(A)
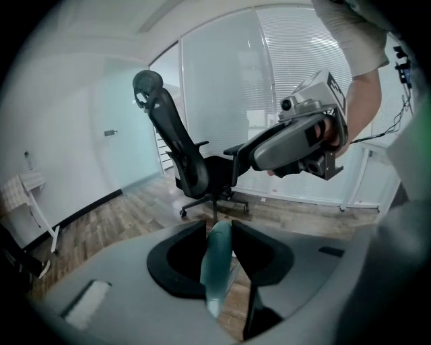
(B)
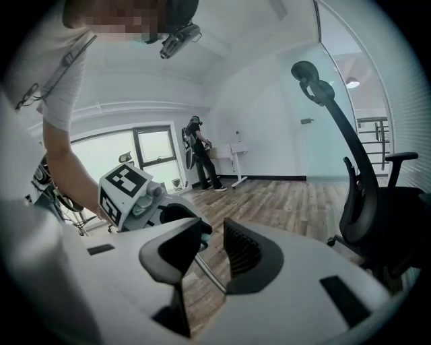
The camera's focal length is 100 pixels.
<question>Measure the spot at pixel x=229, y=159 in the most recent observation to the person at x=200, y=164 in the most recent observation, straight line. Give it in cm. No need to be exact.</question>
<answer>81 cm.</answer>
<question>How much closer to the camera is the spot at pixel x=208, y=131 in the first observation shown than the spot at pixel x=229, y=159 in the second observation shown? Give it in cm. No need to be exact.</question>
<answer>147 cm.</answer>
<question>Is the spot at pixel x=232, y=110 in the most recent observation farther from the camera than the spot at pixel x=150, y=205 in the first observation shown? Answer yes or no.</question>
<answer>Yes.</answer>
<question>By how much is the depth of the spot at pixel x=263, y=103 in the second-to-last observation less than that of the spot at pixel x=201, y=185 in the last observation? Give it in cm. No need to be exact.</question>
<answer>157 cm.</answer>
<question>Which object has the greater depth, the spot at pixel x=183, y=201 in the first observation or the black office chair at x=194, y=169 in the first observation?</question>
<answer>The spot at pixel x=183, y=201 in the first observation.</answer>
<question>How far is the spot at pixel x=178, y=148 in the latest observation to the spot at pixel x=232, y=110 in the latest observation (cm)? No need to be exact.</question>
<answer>159 cm.</answer>
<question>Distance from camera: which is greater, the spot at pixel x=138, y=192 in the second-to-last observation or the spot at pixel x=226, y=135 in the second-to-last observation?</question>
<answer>The spot at pixel x=138, y=192 in the second-to-last observation.</answer>
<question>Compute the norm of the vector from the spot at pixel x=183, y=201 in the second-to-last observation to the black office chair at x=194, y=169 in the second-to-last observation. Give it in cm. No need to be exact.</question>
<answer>70 cm.</answer>
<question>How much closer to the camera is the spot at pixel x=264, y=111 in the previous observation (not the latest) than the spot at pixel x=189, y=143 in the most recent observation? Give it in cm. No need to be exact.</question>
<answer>116 cm.</answer>
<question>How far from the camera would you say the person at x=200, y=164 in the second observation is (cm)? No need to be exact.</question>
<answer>233 cm.</answer>
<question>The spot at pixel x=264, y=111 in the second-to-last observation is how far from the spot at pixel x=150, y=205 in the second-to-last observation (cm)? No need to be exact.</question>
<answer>167 cm.</answer>
